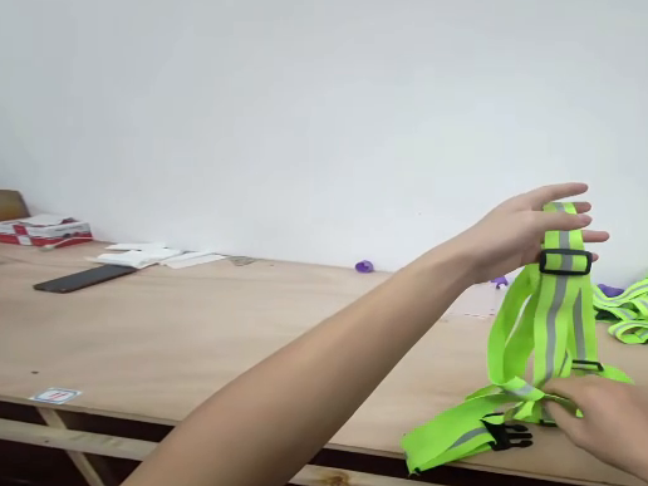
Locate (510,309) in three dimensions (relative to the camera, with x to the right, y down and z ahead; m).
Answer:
(0.176, 0.086, 0.344)

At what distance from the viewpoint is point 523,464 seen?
0.362 m

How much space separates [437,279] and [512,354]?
0.193 meters

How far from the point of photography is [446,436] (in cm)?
33.5

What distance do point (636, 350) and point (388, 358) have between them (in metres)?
0.590

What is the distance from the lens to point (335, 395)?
0.234m

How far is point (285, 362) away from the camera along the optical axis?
24.1cm

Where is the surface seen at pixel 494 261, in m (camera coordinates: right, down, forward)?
(0.115, 0.016, 0.251)

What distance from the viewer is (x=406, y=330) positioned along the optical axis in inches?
9.88

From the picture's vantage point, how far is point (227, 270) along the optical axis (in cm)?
107.6

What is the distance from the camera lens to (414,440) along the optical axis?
0.351 m

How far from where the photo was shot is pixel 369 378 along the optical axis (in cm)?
24.7

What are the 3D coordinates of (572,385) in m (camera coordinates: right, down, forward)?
(0.208, 0.166, 0.281)

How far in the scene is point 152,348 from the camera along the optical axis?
2.356ft
